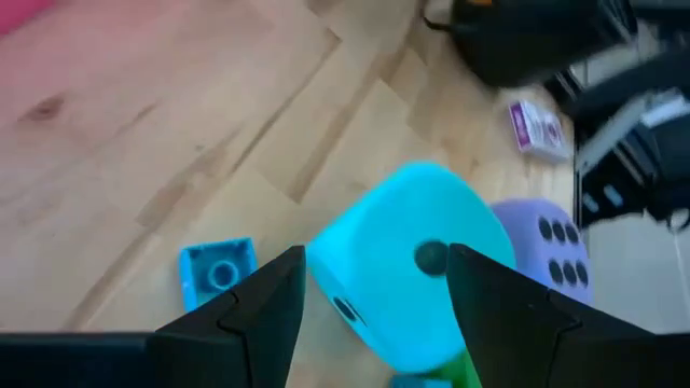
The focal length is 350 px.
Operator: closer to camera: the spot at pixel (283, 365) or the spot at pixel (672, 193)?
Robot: That's the spot at pixel (283, 365).
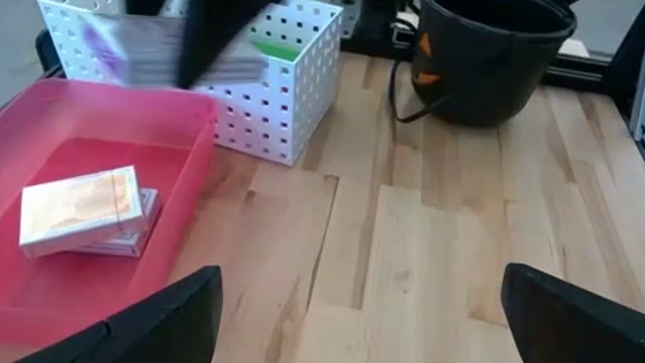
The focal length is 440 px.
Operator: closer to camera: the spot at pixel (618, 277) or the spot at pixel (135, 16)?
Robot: That's the spot at pixel (135, 16).
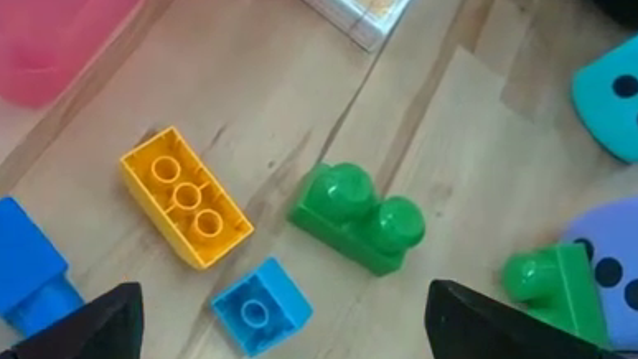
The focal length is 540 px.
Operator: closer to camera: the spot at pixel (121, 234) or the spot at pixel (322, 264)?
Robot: That's the spot at pixel (121, 234).
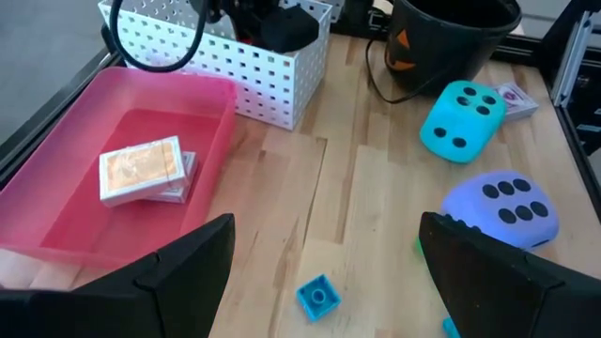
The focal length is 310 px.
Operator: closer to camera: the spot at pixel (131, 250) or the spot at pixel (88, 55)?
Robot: That's the spot at pixel (131, 250).
